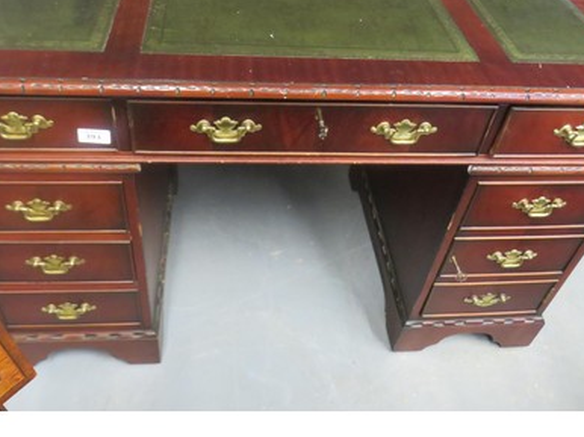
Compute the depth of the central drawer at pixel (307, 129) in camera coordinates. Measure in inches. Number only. 44.0
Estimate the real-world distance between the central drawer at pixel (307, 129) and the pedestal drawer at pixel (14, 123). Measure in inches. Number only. 17.4
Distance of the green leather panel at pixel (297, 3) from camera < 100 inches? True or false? true
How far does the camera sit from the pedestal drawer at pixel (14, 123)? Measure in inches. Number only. 42.1
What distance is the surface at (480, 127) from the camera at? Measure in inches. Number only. 44.7
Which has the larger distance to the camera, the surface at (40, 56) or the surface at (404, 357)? surface at (404, 357)
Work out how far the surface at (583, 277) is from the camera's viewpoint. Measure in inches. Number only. 68.6
